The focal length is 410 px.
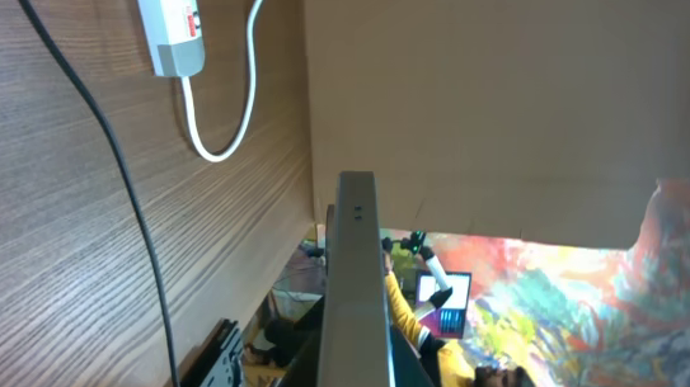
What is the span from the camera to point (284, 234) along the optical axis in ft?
2.490

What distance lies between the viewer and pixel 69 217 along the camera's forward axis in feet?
1.041

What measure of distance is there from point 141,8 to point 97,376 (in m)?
0.325

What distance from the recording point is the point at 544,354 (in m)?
2.748

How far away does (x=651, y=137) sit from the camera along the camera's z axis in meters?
0.684

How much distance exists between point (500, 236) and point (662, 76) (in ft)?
1.255

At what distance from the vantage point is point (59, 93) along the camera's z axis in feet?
0.989

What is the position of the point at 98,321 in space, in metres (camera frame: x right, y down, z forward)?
(-0.211, 0.110, 0.353)

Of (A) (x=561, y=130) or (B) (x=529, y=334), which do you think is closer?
(A) (x=561, y=130)

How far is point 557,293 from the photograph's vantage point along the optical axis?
2515mm

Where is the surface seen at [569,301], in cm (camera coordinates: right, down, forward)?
(141.0, 67.6, 251.3)

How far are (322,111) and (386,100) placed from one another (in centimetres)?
13.2

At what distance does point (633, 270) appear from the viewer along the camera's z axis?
231.0 centimetres

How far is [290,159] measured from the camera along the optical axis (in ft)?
2.470

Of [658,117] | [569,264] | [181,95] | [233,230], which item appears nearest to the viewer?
[181,95]

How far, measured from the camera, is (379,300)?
83 mm

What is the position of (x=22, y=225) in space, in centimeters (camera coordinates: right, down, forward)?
(-21.9, 2.2, 28.2)

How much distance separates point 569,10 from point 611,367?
9.336 ft

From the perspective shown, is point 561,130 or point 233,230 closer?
point 233,230

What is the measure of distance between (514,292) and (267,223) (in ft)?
7.660

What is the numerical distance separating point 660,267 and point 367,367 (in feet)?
9.355

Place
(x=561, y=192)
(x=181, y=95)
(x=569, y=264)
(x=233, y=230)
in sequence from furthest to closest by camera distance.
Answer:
(x=569, y=264)
(x=561, y=192)
(x=233, y=230)
(x=181, y=95)

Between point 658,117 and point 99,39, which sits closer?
point 99,39
